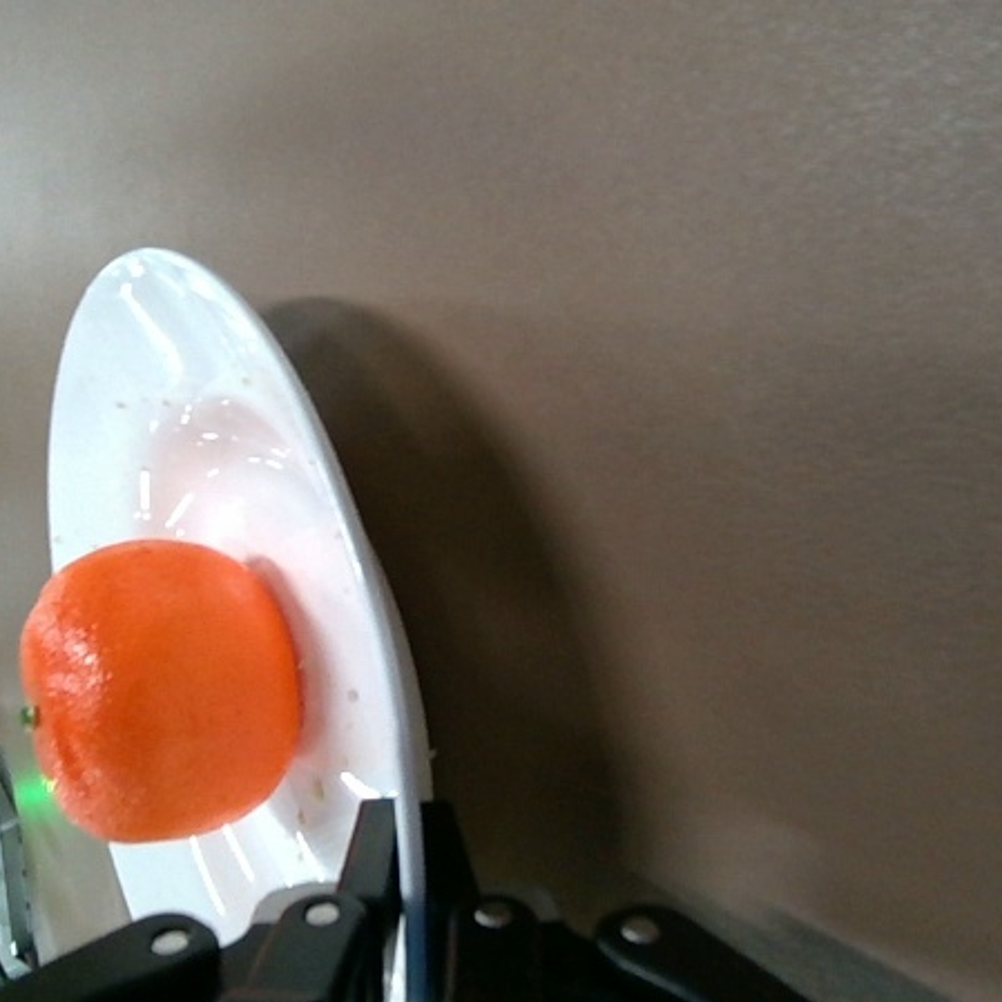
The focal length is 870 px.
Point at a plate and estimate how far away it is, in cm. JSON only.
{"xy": [186, 429], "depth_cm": 22.6}
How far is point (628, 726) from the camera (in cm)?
14.0
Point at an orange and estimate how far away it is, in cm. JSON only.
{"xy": [155, 646], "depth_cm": 18.7}
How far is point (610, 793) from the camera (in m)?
0.146
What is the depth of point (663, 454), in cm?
12.6
